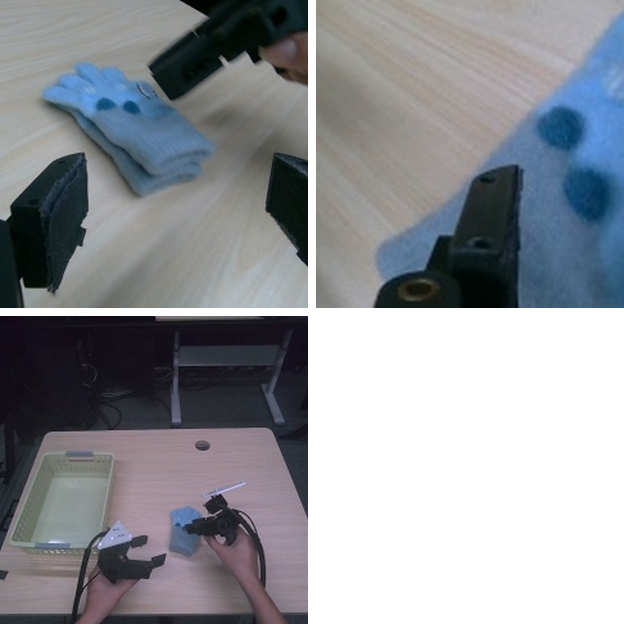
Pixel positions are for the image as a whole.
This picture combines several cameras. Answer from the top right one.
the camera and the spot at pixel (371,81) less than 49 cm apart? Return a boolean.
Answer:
true
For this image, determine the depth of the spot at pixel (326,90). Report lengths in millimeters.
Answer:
224 mm
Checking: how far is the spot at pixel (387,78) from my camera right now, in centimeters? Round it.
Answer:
21 cm
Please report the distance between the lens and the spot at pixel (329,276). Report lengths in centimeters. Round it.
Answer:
19 cm
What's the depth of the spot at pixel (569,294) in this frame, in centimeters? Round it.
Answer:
12 cm
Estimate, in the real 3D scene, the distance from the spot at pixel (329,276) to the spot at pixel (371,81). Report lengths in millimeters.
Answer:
79 mm
